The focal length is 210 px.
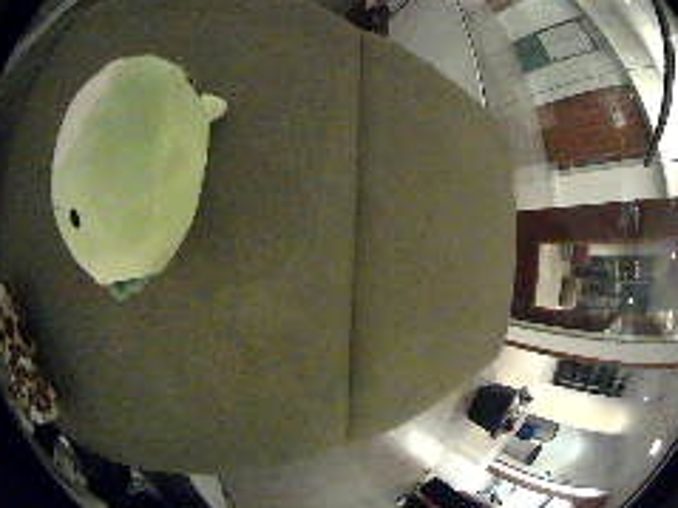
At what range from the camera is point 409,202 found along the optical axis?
299mm

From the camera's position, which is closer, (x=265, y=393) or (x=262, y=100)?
(x=262, y=100)

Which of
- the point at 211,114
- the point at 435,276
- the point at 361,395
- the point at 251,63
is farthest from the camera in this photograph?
the point at 435,276

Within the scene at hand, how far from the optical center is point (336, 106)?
0.236 meters

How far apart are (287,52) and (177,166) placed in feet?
0.803

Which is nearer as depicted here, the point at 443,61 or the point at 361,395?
the point at 361,395

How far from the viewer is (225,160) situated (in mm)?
187

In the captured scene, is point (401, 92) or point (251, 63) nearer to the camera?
point (251, 63)

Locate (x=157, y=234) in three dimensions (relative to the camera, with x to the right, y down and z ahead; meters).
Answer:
(-0.096, -0.008, 0.091)

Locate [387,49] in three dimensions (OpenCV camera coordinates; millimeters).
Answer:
(82, -364, 269)

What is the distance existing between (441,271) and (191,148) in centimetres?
36.6

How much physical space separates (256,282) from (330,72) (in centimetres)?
28.5

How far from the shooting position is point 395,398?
12.49 inches

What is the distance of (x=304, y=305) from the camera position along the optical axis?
0.237 meters

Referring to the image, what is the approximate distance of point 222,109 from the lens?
15.9cm

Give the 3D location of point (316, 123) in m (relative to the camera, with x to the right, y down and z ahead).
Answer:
(-0.029, -0.156, 0.227)

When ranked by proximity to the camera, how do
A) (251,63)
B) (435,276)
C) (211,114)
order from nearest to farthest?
1. (211,114)
2. (251,63)
3. (435,276)

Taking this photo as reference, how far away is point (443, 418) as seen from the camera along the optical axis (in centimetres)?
114.7

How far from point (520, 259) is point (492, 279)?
118.4 cm

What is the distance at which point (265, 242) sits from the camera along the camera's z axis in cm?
21.3

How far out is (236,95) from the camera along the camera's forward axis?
18.2 cm

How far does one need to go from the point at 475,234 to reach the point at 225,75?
1.628 ft

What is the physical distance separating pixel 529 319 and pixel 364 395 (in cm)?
145.5
